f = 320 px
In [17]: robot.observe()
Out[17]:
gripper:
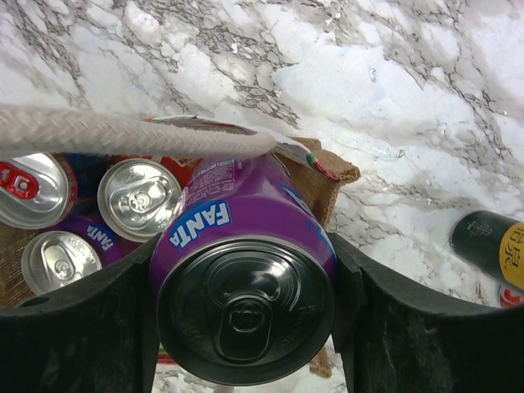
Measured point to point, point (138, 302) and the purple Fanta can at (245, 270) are 3 centimetres apart.
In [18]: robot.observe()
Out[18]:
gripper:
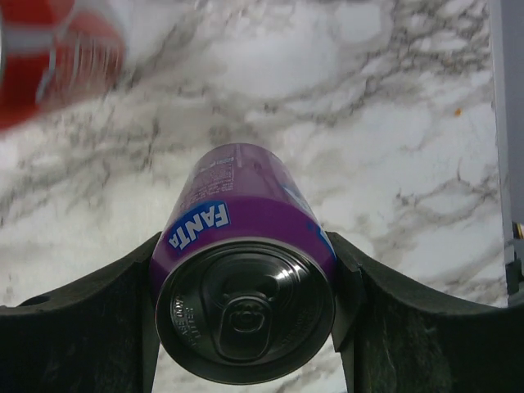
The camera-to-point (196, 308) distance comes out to 10 centimetres.
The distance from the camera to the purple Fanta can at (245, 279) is 10 centimetres.
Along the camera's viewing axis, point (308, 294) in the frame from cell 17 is 10 centimetres out.
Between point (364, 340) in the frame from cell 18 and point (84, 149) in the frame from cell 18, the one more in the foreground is point (364, 340) in the frame from cell 18.
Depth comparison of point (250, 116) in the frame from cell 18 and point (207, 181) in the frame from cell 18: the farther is point (250, 116) in the frame from cell 18.
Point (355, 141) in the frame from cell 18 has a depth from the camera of 23 centimetres.
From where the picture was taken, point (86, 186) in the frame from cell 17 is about 20 centimetres away.
